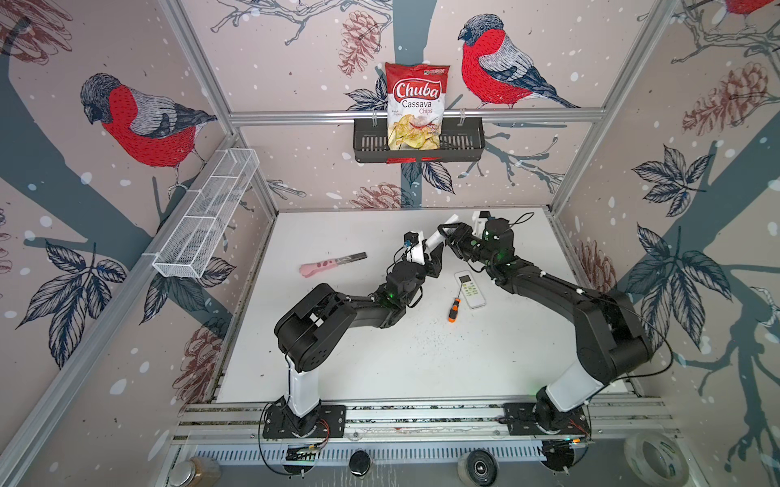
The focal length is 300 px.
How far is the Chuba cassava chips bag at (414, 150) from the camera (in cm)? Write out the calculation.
Endpoints: (388, 150), (441, 149)
True size ≈ 16.4 cm
Size in the image = sqrt((441 - 388)^2 + (150 - 149)^2) = 53 px
Depth = focal length * true size / size in the image = 300 * 16.4 / 53 = 92.8 cm
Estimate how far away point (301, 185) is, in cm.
118.1
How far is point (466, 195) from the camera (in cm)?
123.4
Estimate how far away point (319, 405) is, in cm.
65.3
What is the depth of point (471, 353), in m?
0.864
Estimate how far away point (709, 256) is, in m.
0.639
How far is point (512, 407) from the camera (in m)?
0.758
